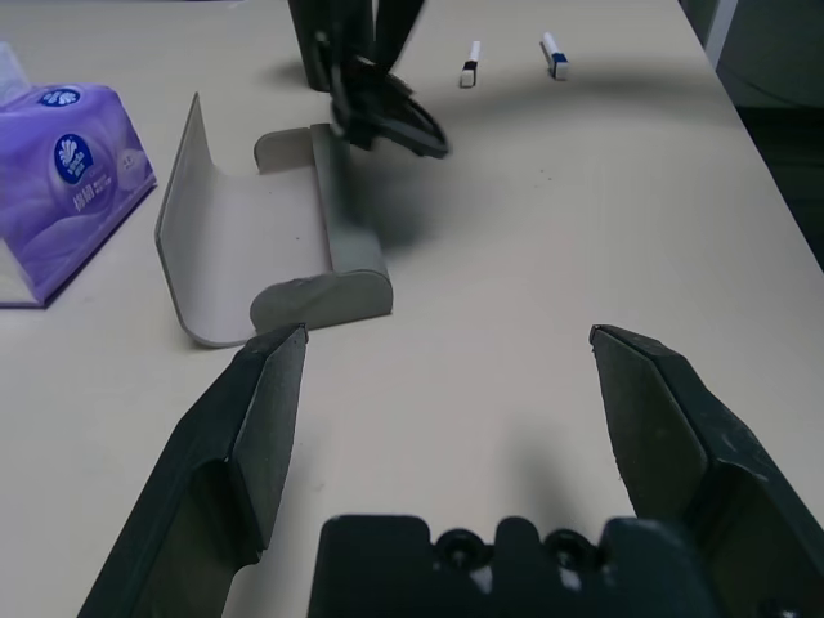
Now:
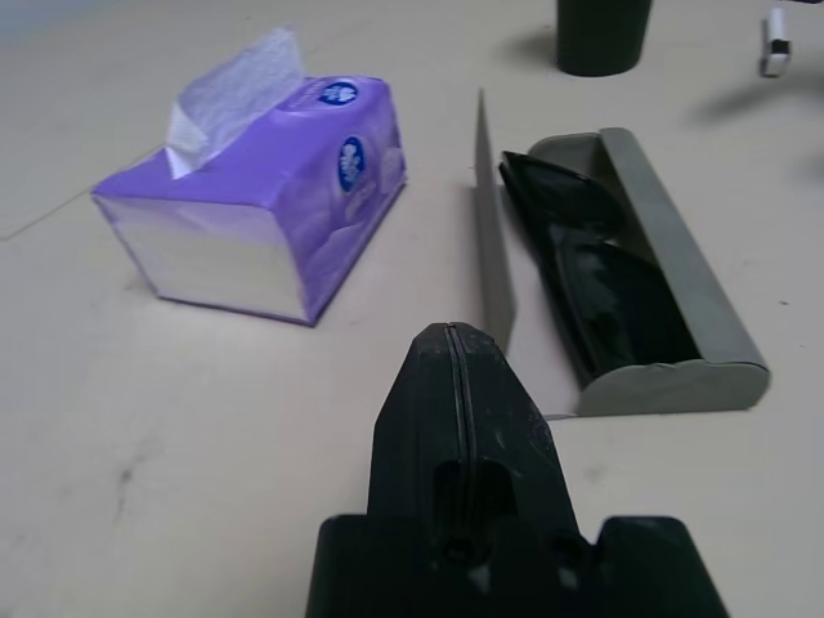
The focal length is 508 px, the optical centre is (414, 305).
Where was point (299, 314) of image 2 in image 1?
[26, 297]
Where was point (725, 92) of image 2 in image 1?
[432, 99]
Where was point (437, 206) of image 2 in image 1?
hidden
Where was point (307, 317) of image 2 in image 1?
[35, 299]
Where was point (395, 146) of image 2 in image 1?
[135, 148]
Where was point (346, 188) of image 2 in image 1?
[70, 180]
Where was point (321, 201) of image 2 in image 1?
[35, 190]
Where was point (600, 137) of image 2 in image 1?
[310, 131]
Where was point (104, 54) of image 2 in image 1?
out of view
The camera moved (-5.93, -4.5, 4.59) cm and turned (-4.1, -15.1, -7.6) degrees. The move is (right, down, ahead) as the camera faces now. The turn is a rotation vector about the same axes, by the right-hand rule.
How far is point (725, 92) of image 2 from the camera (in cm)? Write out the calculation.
In image 1: (432, 99)
Lens distortion: small
Without the rotation = (432, 99) rotated by (4.1, 15.1, 7.6) degrees = (606, 57)
Parallax in x = 606 - 725 = -119 px
Pixels from centre = 606 - 414 = 192 px
Depth = (focal length × move right - pixels from centre × move ahead) / parallax = (508 × (-5.93) - 192 × 4.59) / (-119) = (-3012.44 - 881.28) / (-119) = -3893.72 / (-119) = 32.7 cm
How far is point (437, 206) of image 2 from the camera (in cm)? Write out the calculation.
In image 1: hidden, so can't triangulate
Depth by eye ≈ 27.7 cm
